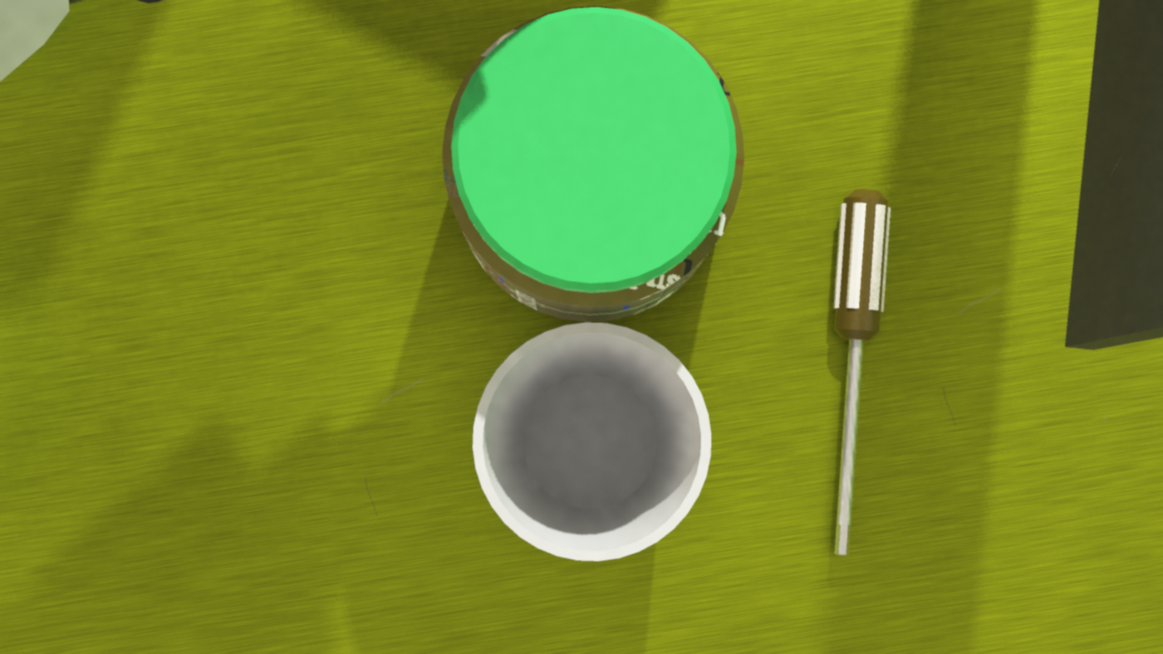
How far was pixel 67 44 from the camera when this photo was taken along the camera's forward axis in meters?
0.85

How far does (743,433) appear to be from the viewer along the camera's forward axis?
84.2 centimetres

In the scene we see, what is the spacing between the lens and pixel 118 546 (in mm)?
839

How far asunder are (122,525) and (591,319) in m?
0.17

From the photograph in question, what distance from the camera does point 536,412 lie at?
838 mm

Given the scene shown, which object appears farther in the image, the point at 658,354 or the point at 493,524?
the point at 493,524

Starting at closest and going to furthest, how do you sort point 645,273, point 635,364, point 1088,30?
point 645,273, point 635,364, point 1088,30

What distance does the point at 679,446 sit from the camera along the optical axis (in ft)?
2.61

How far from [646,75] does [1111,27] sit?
0.435 ft

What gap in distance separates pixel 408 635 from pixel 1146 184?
324mm

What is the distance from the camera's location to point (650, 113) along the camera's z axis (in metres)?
0.73

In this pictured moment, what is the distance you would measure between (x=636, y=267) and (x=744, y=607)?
16.3cm

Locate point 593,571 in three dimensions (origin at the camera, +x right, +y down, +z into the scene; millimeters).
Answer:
(4, 81, 840)

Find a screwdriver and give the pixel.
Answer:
(857,319)

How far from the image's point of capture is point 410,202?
845mm

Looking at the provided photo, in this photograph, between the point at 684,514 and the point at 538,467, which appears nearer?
the point at 684,514

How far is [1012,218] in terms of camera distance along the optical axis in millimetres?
846

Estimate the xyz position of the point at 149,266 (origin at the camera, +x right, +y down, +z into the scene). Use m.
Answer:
(-0.145, -0.020, 0.844)
